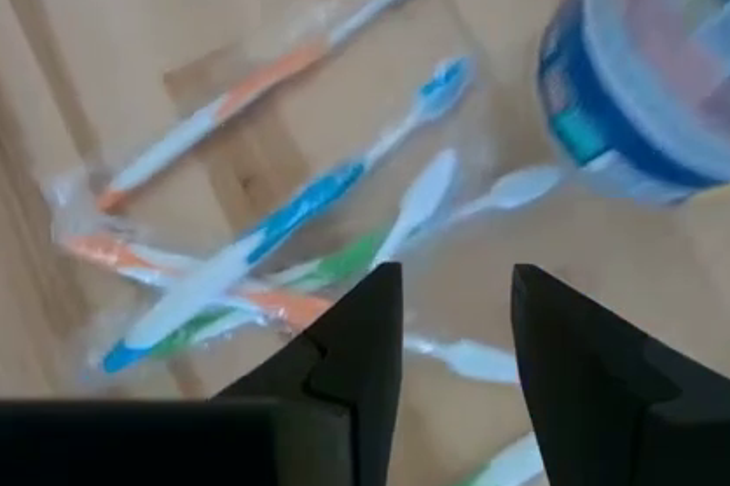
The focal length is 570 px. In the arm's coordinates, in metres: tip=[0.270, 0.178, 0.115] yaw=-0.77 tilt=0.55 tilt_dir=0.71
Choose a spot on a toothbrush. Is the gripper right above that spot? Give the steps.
Toothbrush: at (212, 280)
Spot straight below the gripper: (409, 293)
Error right in the picture: about -0.076 m
Error up in the picture: about 0.004 m
Picture right, in the arm's axes = (cos(yaw), sin(yaw)) = (cos(-0.77), sin(-0.77)) = (0.718, -0.696)
Picture up, in the arm's axes = (-sin(yaw), cos(yaw)) = (0.696, 0.718)
Move = error right * picture right + error up * picture up = -0.076 * (0.718, -0.696) + 0.004 * (0.696, 0.718) = (-0.052, 0.056) m
Goal = tip + move = (0.270, 0.178) + (-0.052, 0.056) = (0.218, 0.234) m
Length of the move = sqrt((-0.052)^2 + 0.056^2) = 0.076 m
Lined up (within 0.02 m)? 0.076 >= 0.02, so no
